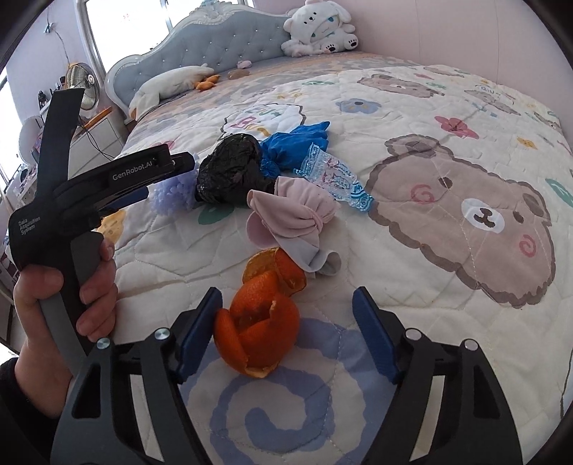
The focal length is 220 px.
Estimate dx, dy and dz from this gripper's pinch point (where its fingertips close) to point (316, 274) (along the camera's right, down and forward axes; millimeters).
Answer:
(17, -10, 10)

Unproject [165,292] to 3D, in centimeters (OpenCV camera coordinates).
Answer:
(-9.1, 4.5, 14.1)

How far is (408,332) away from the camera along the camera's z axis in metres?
0.070

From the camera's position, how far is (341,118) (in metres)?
0.290

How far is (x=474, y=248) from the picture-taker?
0.121 m

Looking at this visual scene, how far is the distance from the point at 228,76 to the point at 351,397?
1502 mm

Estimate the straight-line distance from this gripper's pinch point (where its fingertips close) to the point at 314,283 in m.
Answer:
0.017

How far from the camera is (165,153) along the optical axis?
0.408 ft

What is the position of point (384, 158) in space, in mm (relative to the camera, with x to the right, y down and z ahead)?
(101, -77, 205)

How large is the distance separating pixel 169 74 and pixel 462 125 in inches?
65.69

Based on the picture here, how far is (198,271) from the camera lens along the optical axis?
0.153 m

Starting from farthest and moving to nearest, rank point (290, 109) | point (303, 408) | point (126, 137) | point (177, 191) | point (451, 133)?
point (126, 137) > point (290, 109) > point (451, 133) > point (177, 191) > point (303, 408)

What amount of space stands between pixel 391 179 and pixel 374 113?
18.3 cm

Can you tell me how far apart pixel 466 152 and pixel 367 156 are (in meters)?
0.147

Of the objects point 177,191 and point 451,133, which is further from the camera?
point 451,133

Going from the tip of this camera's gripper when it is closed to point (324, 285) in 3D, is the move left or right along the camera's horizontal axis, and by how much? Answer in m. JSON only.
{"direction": "right", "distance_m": 0.021}

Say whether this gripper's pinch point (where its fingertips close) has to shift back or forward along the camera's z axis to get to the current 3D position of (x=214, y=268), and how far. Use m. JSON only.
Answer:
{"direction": "forward", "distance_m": 0.025}

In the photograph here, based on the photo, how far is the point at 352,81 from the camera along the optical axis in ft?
1.553

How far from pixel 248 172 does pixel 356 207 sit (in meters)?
0.089

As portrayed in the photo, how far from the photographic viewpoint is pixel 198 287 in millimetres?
144

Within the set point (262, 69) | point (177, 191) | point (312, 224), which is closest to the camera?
point (312, 224)

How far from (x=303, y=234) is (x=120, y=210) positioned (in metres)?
0.246

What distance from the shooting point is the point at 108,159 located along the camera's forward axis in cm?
115.8

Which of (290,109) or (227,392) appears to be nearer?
(227,392)

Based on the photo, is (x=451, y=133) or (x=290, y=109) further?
(x=290, y=109)

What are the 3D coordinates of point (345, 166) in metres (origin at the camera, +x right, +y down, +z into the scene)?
(0.048, -0.056, 0.177)

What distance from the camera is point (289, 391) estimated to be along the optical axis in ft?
0.301
